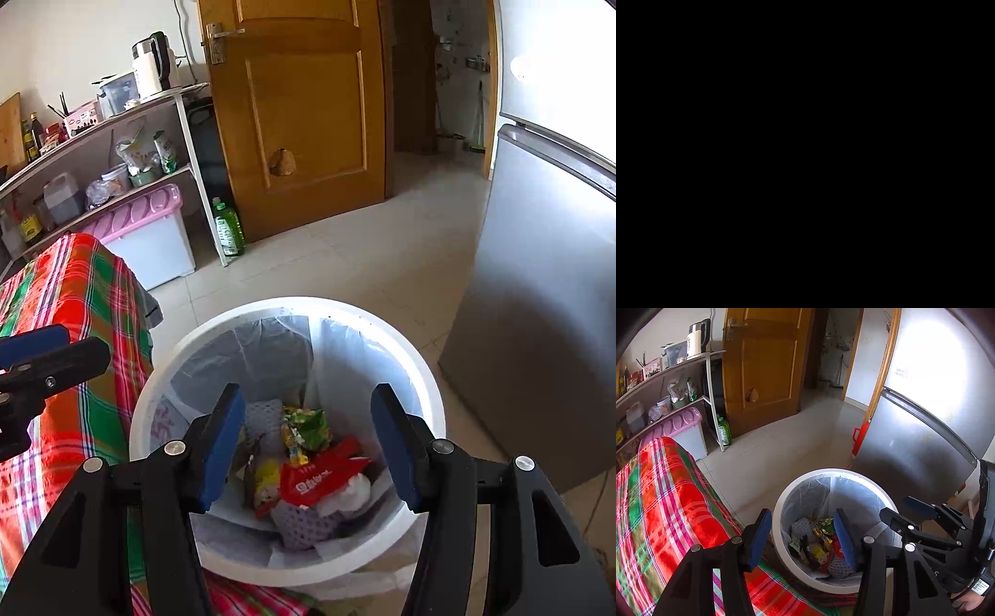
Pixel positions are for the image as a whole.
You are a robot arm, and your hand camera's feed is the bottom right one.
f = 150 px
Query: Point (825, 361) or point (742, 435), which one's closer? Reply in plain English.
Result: The nearer to the camera, of point (742, 435) and point (825, 361), is point (742, 435).
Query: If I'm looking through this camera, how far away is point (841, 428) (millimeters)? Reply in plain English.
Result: The z-distance from the camera to point (841, 428) is 1471mm.
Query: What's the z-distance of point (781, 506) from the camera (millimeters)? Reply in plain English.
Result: Along the camera's viewing axis, point (781, 506) is 235mm out.
